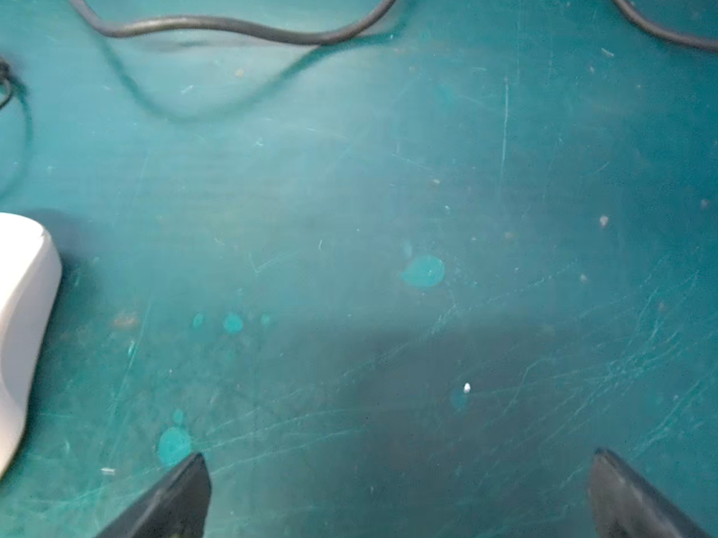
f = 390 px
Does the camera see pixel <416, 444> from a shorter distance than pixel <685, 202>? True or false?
True.

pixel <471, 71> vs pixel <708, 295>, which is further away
Pixel <471, 71>.

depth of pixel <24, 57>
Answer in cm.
Around 24.8 centimeters.

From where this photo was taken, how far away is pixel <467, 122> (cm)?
Around 22.6 centimeters.

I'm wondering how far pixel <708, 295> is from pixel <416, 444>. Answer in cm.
Around 16.0 centimeters.

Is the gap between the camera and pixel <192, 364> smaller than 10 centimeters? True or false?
False.

